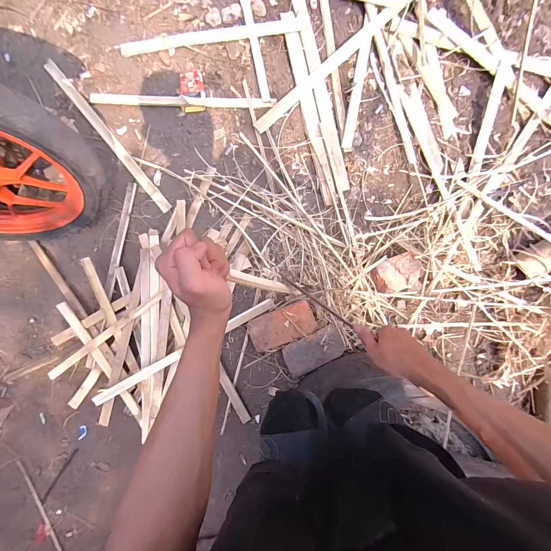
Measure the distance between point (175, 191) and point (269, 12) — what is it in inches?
22.36

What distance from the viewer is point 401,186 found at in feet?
2.554

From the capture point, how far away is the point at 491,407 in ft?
1.145

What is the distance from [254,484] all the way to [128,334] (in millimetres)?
568

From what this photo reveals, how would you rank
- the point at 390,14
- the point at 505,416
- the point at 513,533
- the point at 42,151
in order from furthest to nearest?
the point at 390,14 → the point at 42,151 → the point at 505,416 → the point at 513,533

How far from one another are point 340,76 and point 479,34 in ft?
1.174

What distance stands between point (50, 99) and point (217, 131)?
0.503 metres

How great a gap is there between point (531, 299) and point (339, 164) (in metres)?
0.623

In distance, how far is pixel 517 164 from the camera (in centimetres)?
73.6

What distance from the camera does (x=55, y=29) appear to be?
0.826 m

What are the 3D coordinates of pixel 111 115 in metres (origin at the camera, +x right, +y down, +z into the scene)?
(-0.477, -0.466, 0.823)

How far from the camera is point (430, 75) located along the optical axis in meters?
0.762

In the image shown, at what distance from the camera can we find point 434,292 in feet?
2.463

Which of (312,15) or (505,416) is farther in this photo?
(312,15)

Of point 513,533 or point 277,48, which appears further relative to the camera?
point 277,48

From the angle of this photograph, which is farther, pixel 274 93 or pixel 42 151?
pixel 274 93

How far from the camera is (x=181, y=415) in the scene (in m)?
0.290

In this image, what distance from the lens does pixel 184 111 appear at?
0.807 m

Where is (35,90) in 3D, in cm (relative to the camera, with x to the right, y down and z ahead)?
(-70.0, -53.8, 82.4)

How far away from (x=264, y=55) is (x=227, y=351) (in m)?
0.834

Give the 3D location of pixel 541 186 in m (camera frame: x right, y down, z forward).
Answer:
(0.700, -0.233, 0.744)

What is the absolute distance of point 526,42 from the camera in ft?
2.397

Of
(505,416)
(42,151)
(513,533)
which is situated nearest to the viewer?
(513,533)
